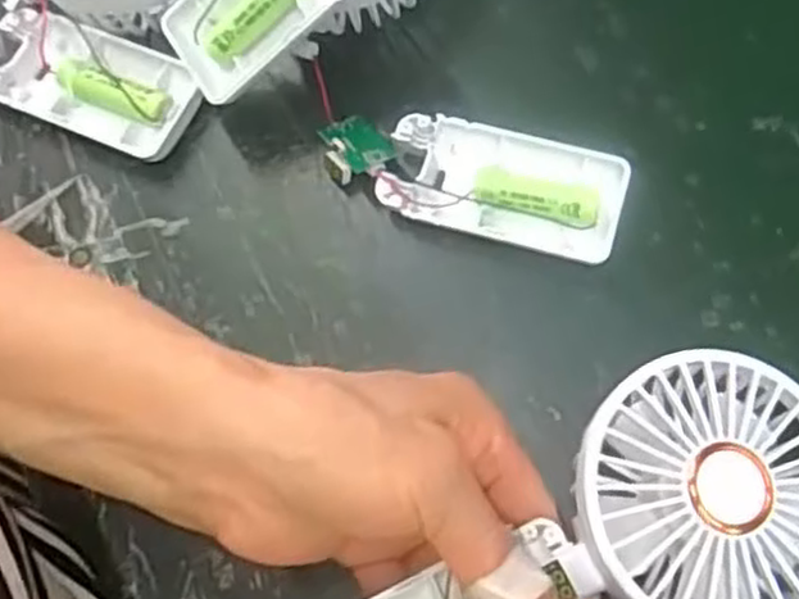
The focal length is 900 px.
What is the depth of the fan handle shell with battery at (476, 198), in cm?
35.6
